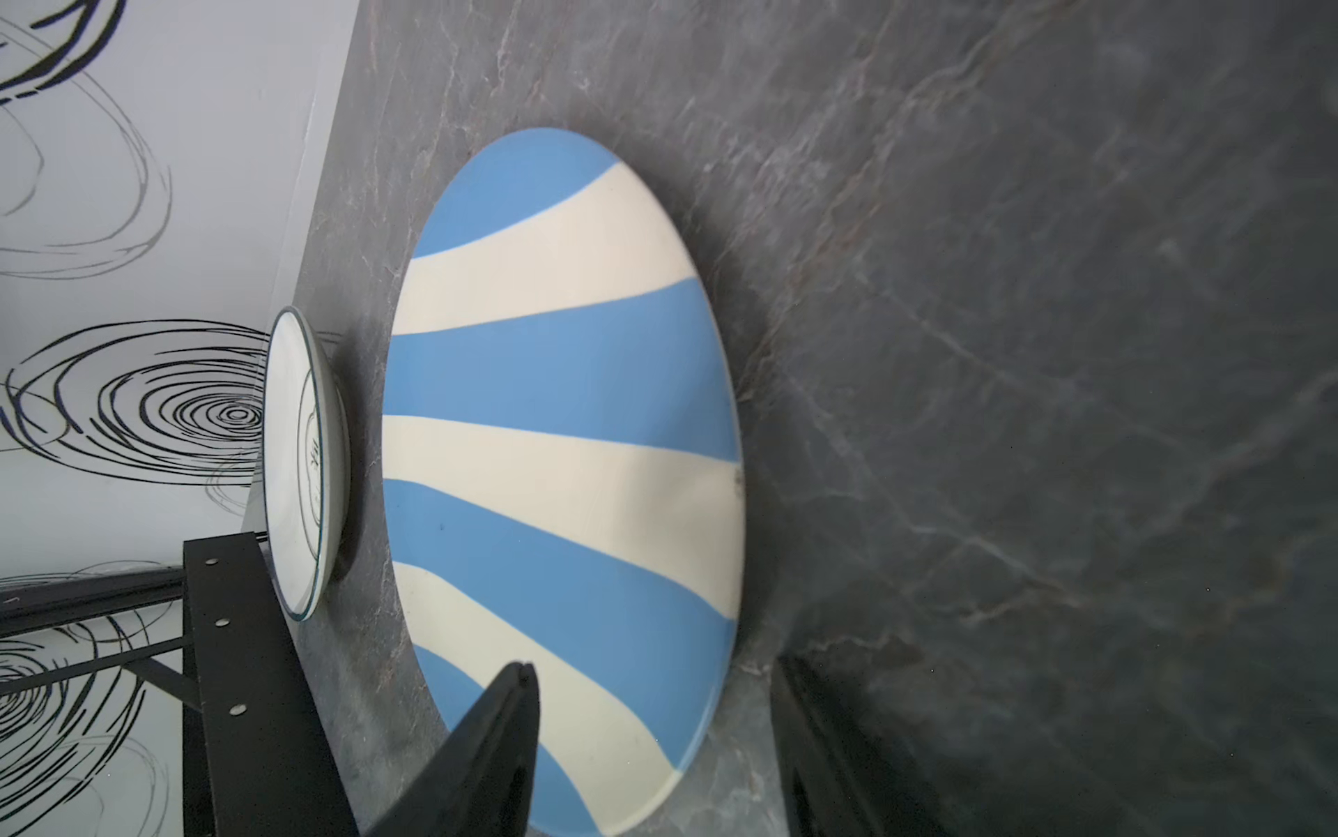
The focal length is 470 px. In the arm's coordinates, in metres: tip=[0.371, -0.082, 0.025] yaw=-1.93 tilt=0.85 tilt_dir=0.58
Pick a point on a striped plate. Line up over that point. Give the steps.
Striped plate: pixel (564, 472)
Spot straight below the gripper: (692, 663)
Error right in the image: about -0.045 m
Error up in the image: about 0.035 m
Image right, in the arm's axes = (cos(yaw), sin(yaw)) = (cos(-1.93), sin(-1.93)) = (-0.352, -0.936)
Image up, in the arm's axes = (-sin(yaw), cos(yaw)) = (0.936, -0.352)
Move = error right * image right + error up * image up = -0.045 * (-0.352, -0.936) + 0.035 * (0.936, -0.352) = (0.049, 0.030) m
Target = tip + move = (0.371, -0.082) + (0.049, 0.030) = (0.420, -0.052) m
Length of the move = sqrt(0.049^2 + 0.030^2) = 0.057 m
Lined up before the move (within 0.02 m)? 0.057 >= 0.02, so no
